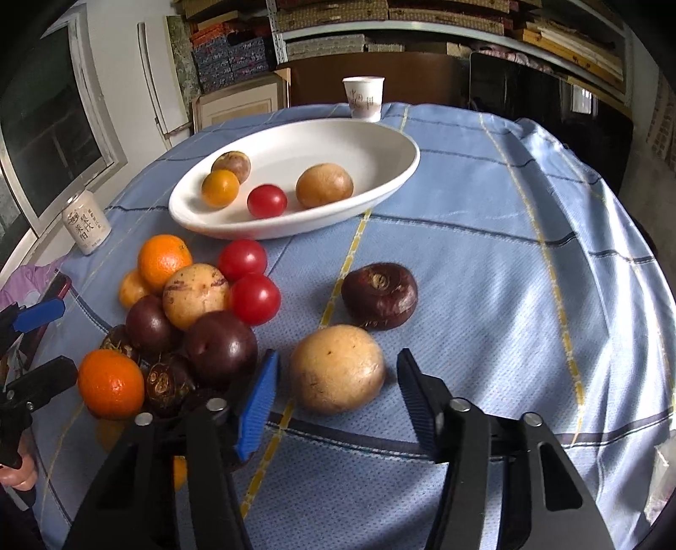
Find the depth of the blue checked tablecloth located at x=507, y=262. -> 163 mm from the camera.
Measure how far the point at x=316, y=219 and the pale tan round fruit located at x=337, y=369 are from each other. -> About 96 mm.
quick q: the pale tan round fruit located at x=337, y=369 farther from cam than the dark brown flattened fruit located at x=379, y=295? (Y/N) -> N.
Depth check: is the white oval bowl located at x=380, y=139 in front of the point at x=474, y=229 from the camera's point of view? (Y/N) -> N.
In three-dimensional space, how far apart are the white oval bowl located at x=380, y=139 and the blue checked tablecloth located at x=507, y=262? -> Around 201 mm.
Out of the point at x=220, y=174 and the point at x=556, y=250, which one is the farther away? -> The point at x=220, y=174 is further away.
